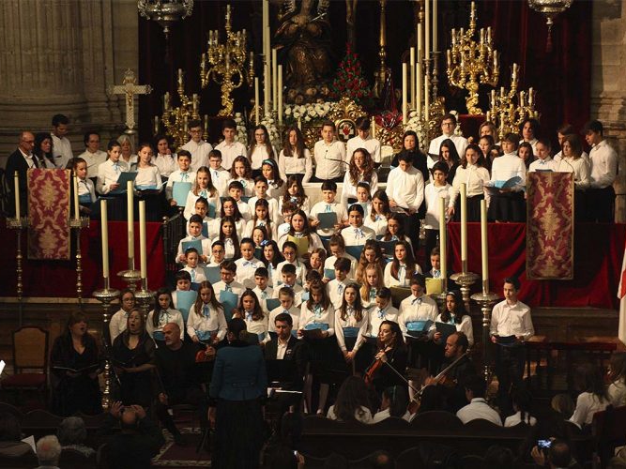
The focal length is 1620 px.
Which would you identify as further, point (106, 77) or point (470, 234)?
point (106, 77)

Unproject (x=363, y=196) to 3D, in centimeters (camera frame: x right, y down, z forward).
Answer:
(53, -40, 1703)

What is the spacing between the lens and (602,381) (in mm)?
12837

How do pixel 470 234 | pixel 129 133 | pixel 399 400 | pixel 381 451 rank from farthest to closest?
1. pixel 129 133
2. pixel 470 234
3. pixel 399 400
4. pixel 381 451

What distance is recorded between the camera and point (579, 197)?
56.3 feet

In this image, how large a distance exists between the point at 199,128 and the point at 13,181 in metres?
2.69

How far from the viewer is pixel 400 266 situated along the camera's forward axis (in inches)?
621

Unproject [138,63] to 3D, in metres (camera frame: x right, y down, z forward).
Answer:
(-2.40, -2.35, 22.30)

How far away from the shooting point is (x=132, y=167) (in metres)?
18.2

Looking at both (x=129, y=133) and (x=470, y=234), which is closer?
(x=470, y=234)

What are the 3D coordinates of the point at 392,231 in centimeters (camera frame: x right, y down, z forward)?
(80, -3, 1624)

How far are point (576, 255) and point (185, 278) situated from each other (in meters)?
4.07

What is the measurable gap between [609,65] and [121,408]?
11.6 meters

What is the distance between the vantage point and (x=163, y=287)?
637 inches

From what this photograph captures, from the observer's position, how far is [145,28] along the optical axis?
22288 millimetres

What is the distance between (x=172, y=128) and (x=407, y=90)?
10.4 feet

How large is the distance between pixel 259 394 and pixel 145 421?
1.14 metres

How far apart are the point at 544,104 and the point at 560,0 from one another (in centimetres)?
368

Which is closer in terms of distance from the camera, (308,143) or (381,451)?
(381,451)

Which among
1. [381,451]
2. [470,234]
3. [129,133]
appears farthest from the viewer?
[129,133]

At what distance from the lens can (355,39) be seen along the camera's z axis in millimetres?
23127

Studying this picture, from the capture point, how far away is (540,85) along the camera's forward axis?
22403mm

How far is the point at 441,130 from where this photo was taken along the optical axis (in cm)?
1980
